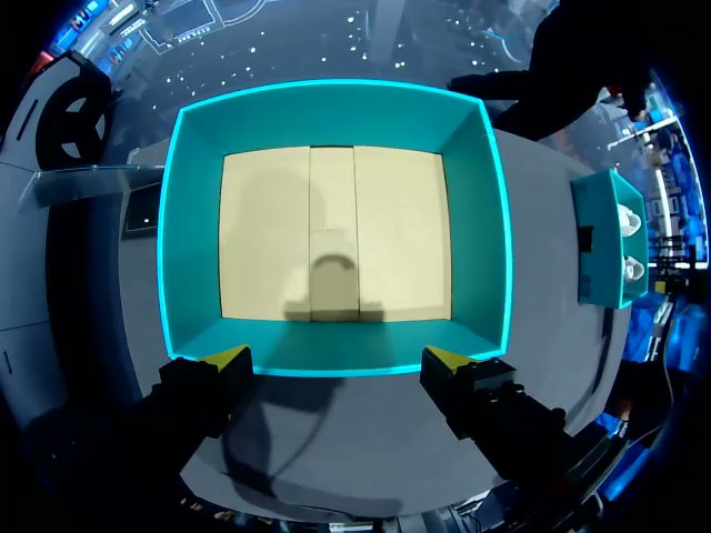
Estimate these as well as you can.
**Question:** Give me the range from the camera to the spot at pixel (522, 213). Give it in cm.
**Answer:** Around 34.6 cm.

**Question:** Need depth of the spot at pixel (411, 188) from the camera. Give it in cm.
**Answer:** Depth: 33.1 cm.

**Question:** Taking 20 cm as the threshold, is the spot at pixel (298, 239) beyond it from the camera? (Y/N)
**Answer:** Y

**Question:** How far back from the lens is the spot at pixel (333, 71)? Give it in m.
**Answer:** About 1.007 m from the camera.

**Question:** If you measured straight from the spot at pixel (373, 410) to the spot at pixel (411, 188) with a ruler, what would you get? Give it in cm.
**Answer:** Estimated: 36.3 cm.

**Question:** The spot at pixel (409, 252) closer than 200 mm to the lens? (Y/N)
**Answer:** N

